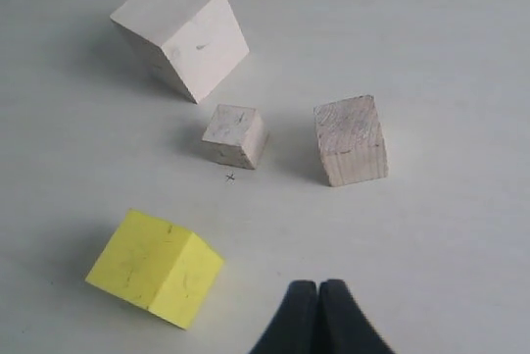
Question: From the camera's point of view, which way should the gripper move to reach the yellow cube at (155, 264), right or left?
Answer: left

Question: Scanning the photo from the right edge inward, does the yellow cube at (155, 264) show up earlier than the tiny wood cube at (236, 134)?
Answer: no

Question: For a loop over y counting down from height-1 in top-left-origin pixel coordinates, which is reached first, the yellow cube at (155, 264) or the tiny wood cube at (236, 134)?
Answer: the yellow cube

